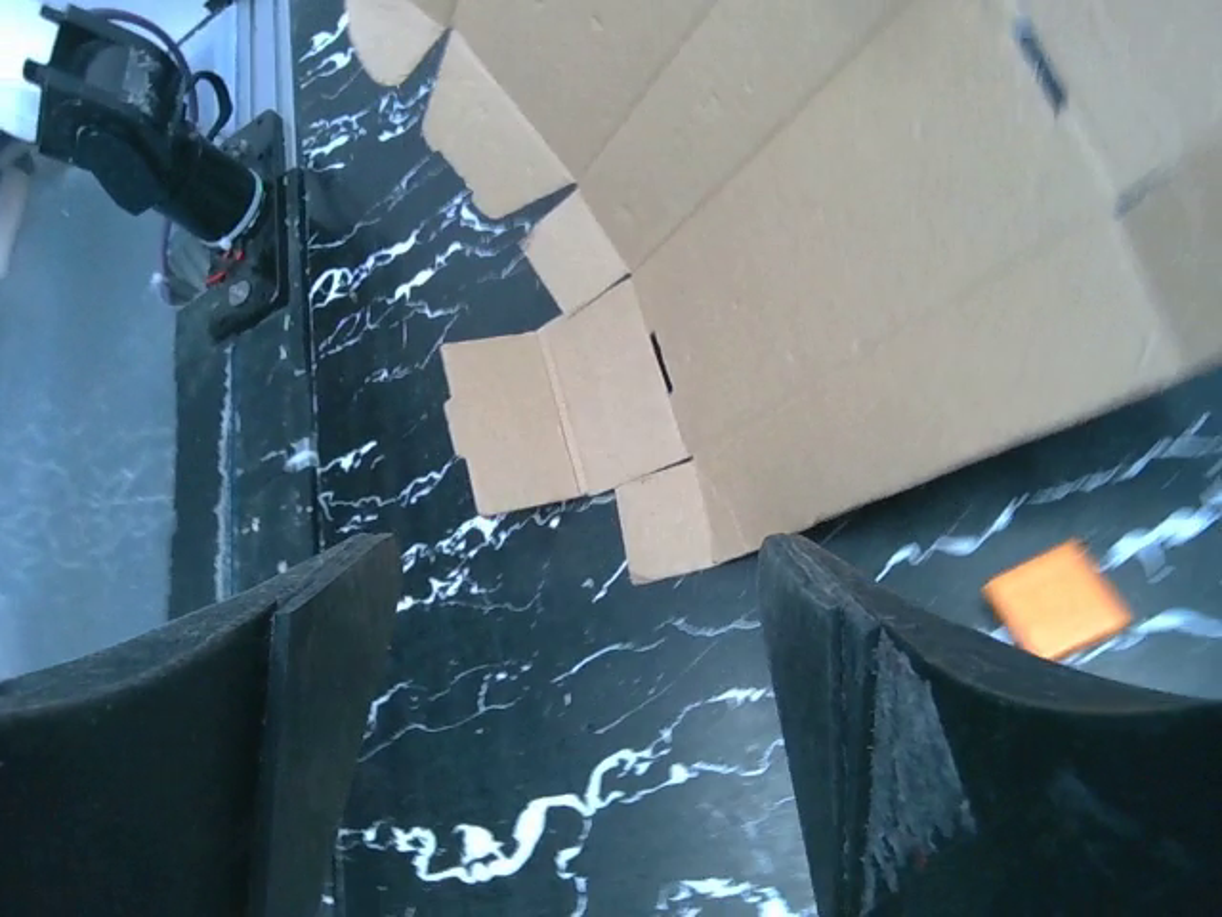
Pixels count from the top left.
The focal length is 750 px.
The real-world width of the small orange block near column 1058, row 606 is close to 3.1cm.
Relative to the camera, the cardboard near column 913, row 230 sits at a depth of 23.3cm.
